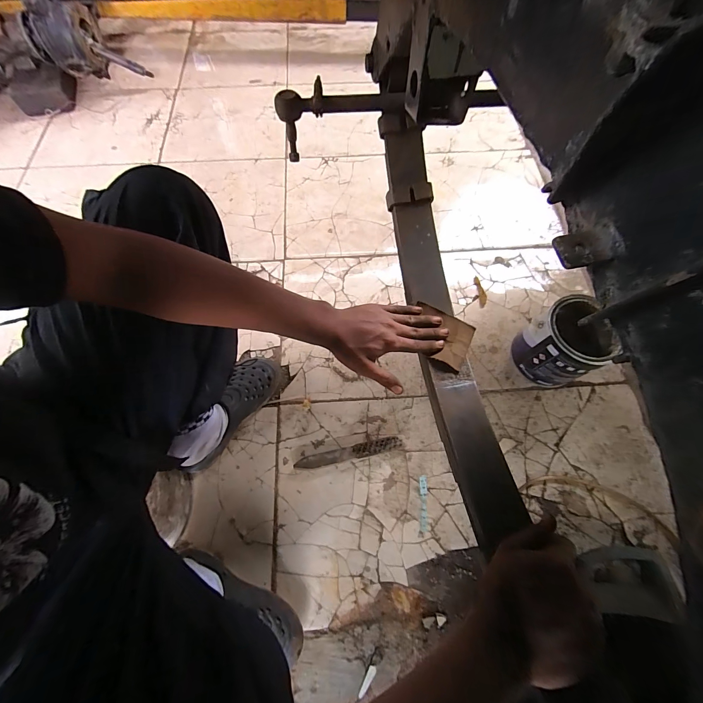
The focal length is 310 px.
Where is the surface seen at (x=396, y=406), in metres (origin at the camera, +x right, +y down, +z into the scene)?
(0.100, 0.122, 0.688)

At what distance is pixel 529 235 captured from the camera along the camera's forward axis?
0.854m

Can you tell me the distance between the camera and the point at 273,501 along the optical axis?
1.967 ft

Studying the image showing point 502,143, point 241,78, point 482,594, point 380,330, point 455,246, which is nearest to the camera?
point 482,594

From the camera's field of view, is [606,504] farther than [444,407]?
Yes

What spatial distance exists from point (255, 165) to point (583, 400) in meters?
1.083

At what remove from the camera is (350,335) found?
1.368 ft

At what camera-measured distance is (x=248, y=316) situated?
37.3cm

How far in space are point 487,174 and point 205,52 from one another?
3.735 feet

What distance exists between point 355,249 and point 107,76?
1029 millimetres

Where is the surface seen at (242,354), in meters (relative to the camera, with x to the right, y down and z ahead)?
(-0.259, 0.008, 0.730)

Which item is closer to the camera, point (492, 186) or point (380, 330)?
point (380, 330)

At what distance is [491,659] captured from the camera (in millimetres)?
256

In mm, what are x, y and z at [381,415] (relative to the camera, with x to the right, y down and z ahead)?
(65, 141, 678)

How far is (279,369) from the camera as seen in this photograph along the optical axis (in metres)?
0.721

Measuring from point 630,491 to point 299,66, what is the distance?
61.43 inches

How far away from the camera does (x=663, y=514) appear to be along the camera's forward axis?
575mm

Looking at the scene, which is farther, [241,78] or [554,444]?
[241,78]

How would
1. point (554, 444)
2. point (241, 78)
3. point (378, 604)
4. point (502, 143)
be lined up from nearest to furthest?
1. point (378, 604)
2. point (554, 444)
3. point (502, 143)
4. point (241, 78)

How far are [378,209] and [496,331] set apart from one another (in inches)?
18.61

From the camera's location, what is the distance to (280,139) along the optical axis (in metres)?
1.006

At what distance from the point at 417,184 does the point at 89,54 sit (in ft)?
3.723

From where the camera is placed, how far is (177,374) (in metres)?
0.436
